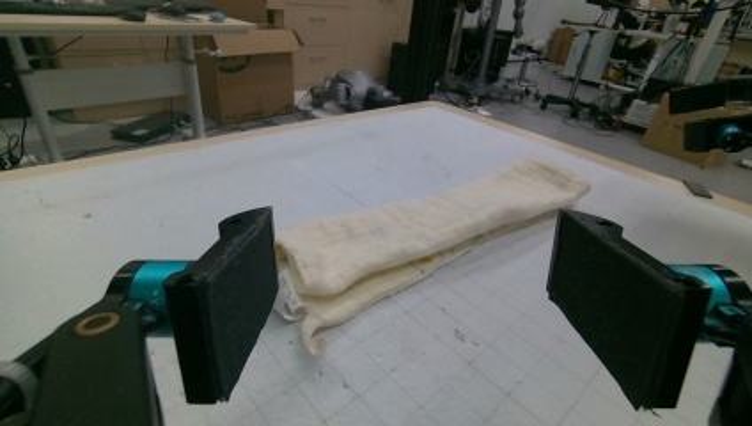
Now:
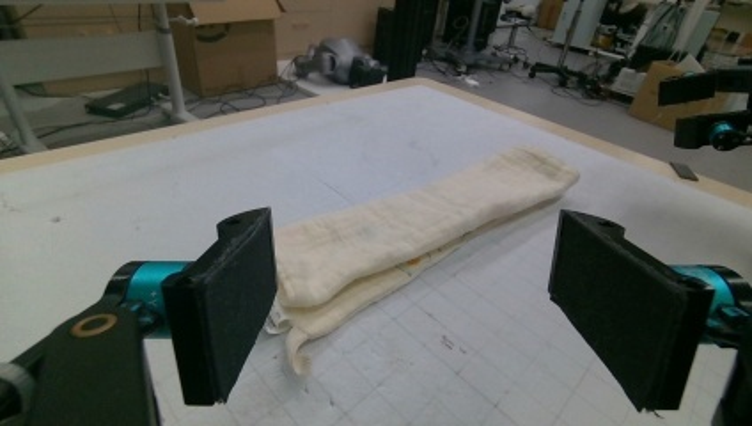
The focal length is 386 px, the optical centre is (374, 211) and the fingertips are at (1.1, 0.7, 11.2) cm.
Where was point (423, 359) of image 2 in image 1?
[435, 349]
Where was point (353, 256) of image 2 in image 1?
[368, 251]
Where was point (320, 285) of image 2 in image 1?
[335, 276]
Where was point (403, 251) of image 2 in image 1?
[416, 248]
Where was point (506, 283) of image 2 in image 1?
[518, 283]
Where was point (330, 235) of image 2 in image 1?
[345, 233]
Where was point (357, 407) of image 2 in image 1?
[370, 390]
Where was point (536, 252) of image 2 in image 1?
[548, 257]
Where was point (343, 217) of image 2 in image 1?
[358, 217]
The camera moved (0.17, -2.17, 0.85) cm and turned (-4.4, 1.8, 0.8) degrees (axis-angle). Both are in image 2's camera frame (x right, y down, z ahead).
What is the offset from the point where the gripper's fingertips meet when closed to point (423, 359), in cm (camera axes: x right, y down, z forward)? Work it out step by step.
In image 1: (435, 349)
Lens distortion: small
Without the rotation = (435, 349) rotated by (4.4, -1.8, -0.8) degrees = (423, 315)
Parallax in y = 315 - 359 = -44 px
Pixels from centre = 315 - 211 = 104 px
Depth = (focal length · move down - pixels from centre · move ahead) / parallax = (386 · (-2.17) - 104 · 0.85) / (-44) = (-837.62 - 88.4) / (-44) = -926.02 / (-44) = 21.0 cm
Right of the camera = (x - centre x) · depth / focal length = (423 - 374) · 21.0 / 386 = 2.7 cm
Down from the camera = (y - centre y) · depth / focal length = (359 - 211) · 21.0 / 386 = 8.1 cm
Offset = (right, down, depth) - fingertips = (2.7, 8.1, 21.0) - (1.1, 0.7, 11.2) = (1.6, 7.4, 9.8) cm
Between the fingers? no
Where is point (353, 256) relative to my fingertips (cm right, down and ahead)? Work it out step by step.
In image 1: (368, 251)
Lens distortion: small
Without the rotation = (368, 251) rotated by (4.4, -1.8, -0.8) degrees = (356, 221)
Parallax in y = 221 - 256 = -35 px
Pixels from centre = 221 - 211 = 10 px
Depth = (focal length · move down - pixels from centre · move ahead) / parallax = (386 · (-2.17) - 10 · 0.85) / (-35) = (-837.62 - 8.5) / (-35) = -846.12 / (-35) = 24.2 cm
Right of the camera = (x - centre x) · depth / focal length = (353 - 374) · 24.2 / 386 = -1.3 cm
Down from the camera = (y - centre y) · depth / focal length = (256 - 211) · 24.2 / 386 = 2.8 cm
Offset = (right, down, depth) - fingertips = (-1.3, 2.8, 24.2) - (1.1, 0.7, 11.2) = (-2.4, 2.1, 13.0) cm
Between the fingers? no
